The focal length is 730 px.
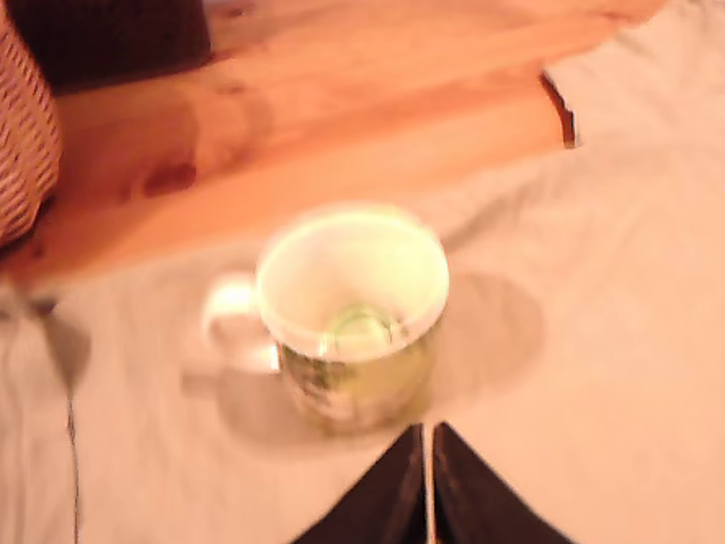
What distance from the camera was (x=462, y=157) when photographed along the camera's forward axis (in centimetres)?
48.5

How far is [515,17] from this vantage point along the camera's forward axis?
60.2cm

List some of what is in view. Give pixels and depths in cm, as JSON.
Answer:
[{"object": "coffee cup", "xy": [351, 311], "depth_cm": 36.8}]

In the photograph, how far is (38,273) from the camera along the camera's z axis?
435 mm

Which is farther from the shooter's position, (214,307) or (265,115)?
(265,115)

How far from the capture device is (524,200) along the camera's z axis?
43.8 centimetres

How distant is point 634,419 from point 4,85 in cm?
36.9

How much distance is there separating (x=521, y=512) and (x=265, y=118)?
0.46 metres

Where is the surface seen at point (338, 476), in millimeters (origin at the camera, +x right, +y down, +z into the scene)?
(-11, 93, 334)

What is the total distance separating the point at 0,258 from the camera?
445 millimetres

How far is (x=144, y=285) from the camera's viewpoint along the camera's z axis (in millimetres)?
404

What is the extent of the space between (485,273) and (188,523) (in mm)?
201

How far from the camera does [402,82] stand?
0.55m

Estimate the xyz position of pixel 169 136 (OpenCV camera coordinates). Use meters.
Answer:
(-0.133, -0.093, 0.518)

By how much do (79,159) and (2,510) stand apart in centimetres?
25.3

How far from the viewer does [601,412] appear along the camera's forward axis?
0.35 metres

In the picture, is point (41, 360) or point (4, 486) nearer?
point (4, 486)
